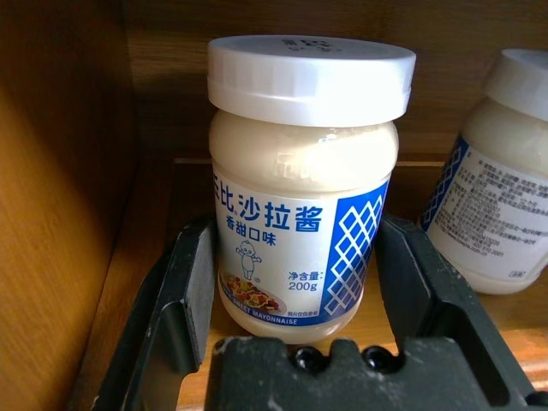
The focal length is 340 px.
- How far does the spot at pixel <348, 229> lie from the point of view of this shot (cm)?
- 8.8 centimetres
- What's the 3D distance the spot at pixel <231, 201> to the spot at pixel <348, 229> (cm)?
- 3.1 centimetres
- Please tell me the depth of the spot at pixel <14, 271> as seen from the camera. Use cm.
- 7.7 centimetres
- how far away is the spot at pixel <421, 236> from the camera in this shot
Use cm.
- 8.9 centimetres
